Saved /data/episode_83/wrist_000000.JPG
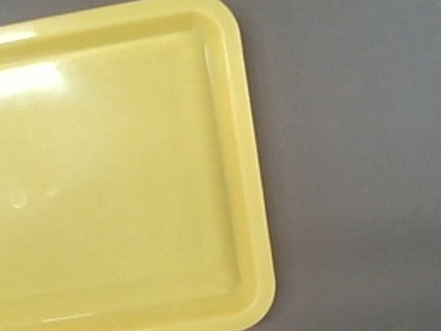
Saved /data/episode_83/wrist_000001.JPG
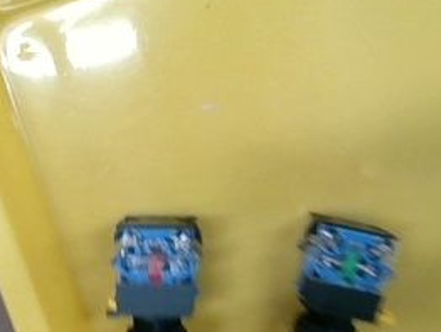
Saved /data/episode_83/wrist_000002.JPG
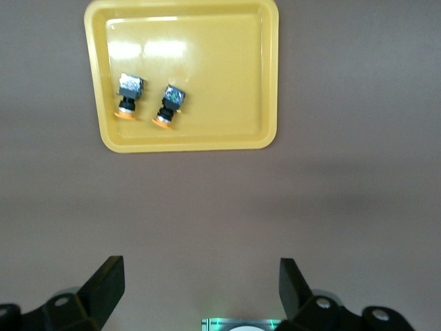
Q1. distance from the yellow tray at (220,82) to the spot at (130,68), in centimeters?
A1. 17.2 cm.

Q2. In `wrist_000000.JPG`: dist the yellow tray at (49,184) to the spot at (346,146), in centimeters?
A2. 24.2 cm.

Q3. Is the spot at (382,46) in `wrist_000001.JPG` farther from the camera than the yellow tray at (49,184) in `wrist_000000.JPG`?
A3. No.

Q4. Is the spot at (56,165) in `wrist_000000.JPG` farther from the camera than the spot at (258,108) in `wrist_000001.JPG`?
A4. Yes.

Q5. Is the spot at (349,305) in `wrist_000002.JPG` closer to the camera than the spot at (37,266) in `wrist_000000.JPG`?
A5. No.

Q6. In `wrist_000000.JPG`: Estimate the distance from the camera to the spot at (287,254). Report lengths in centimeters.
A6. 54.2 cm.

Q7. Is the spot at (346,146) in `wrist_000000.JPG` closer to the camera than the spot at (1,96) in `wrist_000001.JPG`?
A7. No.

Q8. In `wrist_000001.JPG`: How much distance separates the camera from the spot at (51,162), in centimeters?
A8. 29.2 cm.

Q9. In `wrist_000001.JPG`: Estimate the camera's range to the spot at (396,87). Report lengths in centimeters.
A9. 28.8 cm.

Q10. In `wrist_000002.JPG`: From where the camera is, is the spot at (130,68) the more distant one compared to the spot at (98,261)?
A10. No.

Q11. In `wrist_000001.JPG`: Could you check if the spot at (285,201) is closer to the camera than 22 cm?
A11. No.

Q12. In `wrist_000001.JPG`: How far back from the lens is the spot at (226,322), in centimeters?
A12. 30.1 cm.

